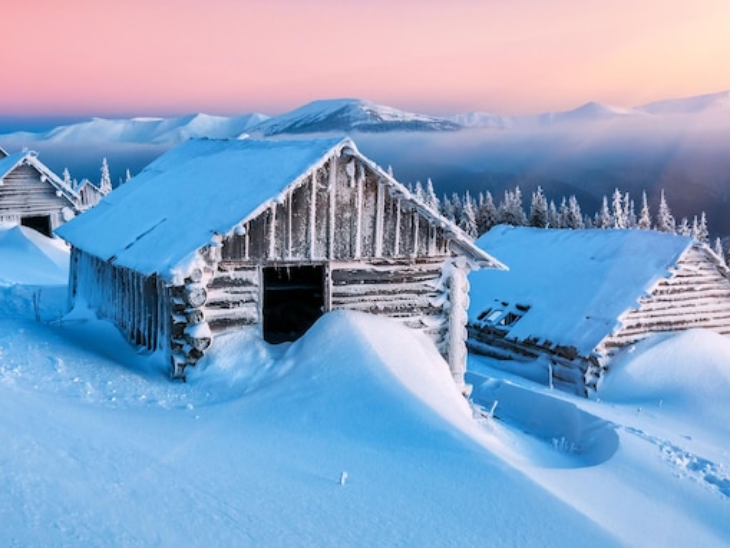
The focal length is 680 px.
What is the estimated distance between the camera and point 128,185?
2151 cm

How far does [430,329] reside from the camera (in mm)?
15960

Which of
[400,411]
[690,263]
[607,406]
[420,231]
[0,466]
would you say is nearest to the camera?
[0,466]

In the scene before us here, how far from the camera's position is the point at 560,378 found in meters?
21.9

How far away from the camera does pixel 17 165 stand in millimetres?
39536

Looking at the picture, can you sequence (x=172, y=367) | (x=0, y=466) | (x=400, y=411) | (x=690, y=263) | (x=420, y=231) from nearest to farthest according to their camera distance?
1. (x=0, y=466)
2. (x=400, y=411)
3. (x=172, y=367)
4. (x=420, y=231)
5. (x=690, y=263)

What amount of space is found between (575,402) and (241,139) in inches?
465

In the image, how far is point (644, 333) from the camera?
852 inches

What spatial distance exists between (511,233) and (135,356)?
853 inches

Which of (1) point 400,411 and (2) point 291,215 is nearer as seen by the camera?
(1) point 400,411

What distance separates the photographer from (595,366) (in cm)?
2061

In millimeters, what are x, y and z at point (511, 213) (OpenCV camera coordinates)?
(15441, -6438, 72032)

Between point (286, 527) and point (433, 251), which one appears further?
point (433, 251)

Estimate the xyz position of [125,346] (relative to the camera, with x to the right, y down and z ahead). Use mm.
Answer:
(-5353, 1618, 15123)

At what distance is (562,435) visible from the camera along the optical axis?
631 inches

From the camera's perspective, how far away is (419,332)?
617 inches

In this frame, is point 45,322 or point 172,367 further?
point 45,322

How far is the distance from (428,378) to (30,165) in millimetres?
36034

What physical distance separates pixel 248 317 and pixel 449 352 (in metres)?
5.03

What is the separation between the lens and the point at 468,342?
26.6 m

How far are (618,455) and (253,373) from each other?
6.58m

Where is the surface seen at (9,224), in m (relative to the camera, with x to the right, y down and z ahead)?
(-21.40, -2.98, 40.61)

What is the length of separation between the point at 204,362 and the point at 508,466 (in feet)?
21.0
